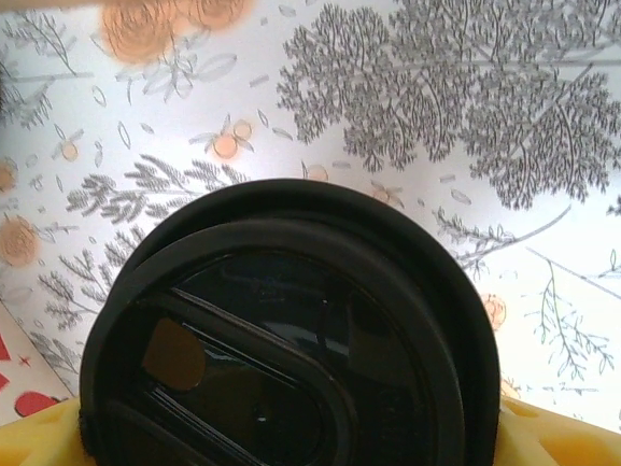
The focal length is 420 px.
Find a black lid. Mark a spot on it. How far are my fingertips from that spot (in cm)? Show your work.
Where the fingertips would meet: pixel (285, 418), depth ~ 9.3 cm
Black lid: pixel (290, 359), depth ~ 7.0 cm
Ahead = object depth - fingertip depth = 7.0 - 9.3 = -2.3 cm
Right of the fingertips ~ 0.1 cm
Down from the fingertips ~ -1.9 cm
Distance = sqrt(ahead**2 + right**2 + down**2) = sqrt((-2.3)**2 + 0.1**2 + (-1.9)**2) = 3.0 cm
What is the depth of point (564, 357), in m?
0.18
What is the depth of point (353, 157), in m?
0.19
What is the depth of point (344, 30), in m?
0.18
